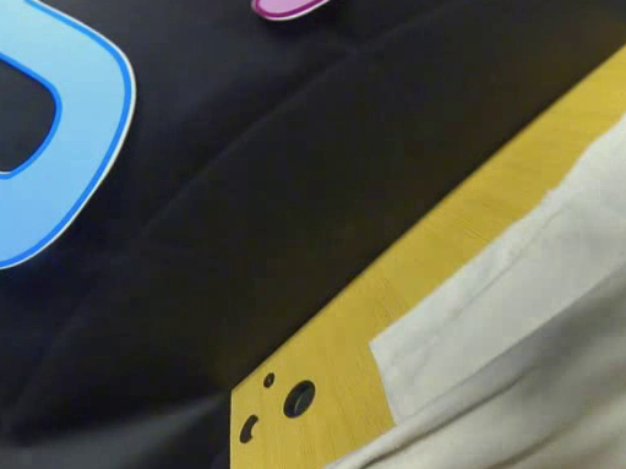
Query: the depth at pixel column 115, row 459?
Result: Around 449mm.
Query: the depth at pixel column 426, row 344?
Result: Around 343mm.
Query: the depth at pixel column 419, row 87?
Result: Around 415mm.
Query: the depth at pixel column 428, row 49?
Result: Around 393mm.
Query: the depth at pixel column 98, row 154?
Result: Around 336mm.
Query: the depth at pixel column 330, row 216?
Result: Around 465mm.
